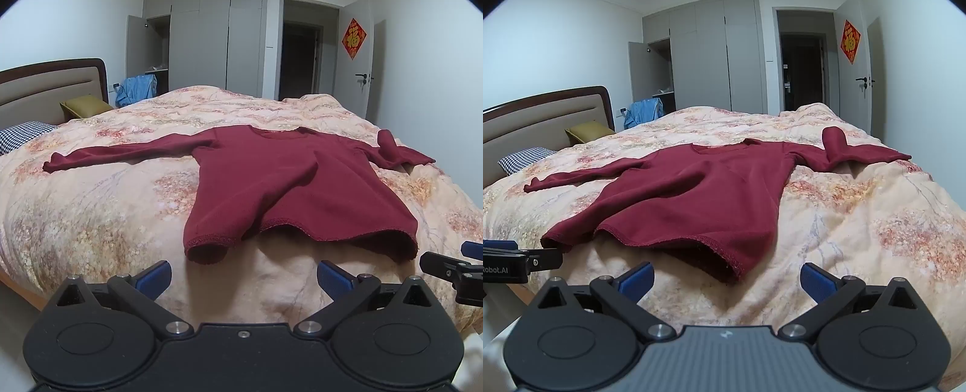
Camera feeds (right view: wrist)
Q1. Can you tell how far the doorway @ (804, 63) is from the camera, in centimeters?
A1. 378.2 cm

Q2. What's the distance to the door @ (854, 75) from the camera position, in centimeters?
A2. 199.5 cm

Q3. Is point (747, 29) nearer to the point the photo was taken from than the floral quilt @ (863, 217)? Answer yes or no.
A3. no

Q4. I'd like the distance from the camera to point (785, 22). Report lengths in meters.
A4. 3.044 m

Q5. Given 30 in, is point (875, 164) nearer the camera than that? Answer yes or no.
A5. yes

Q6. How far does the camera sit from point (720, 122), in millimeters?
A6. 1385 mm

